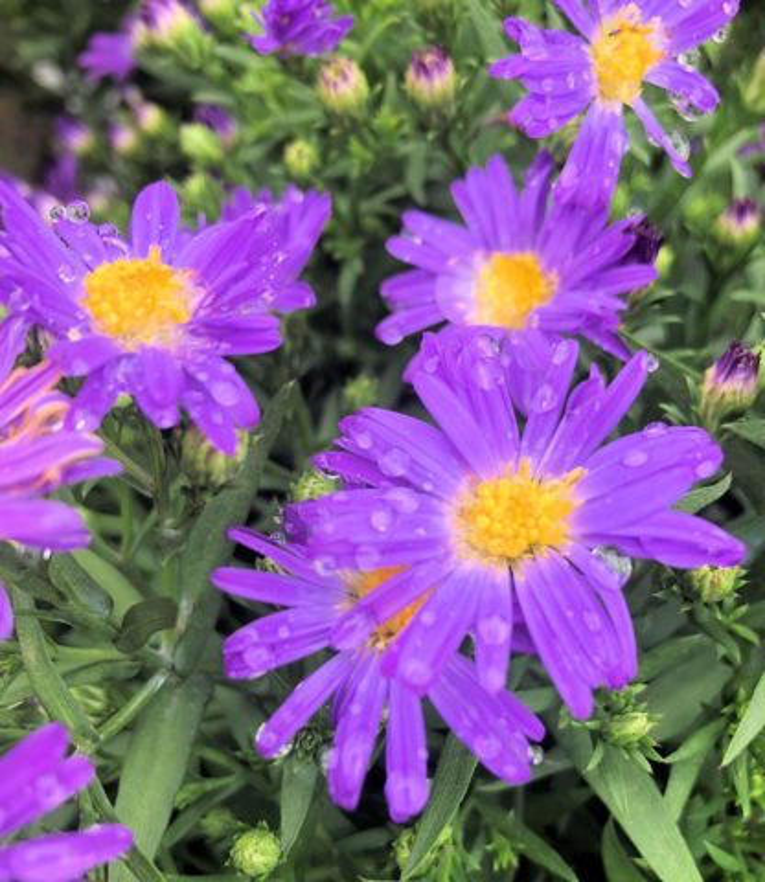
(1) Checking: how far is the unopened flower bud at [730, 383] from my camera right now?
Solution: Depth: 0.162 meters.
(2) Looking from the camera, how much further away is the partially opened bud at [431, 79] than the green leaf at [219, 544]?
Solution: by 0.026 meters
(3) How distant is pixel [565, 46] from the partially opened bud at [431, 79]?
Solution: I get 0.025 meters.
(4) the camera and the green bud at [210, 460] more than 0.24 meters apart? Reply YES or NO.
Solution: NO
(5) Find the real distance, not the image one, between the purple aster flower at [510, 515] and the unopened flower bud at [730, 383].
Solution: Roughly 0.029 meters in a straight line.
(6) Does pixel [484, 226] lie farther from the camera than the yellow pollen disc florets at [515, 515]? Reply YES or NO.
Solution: YES
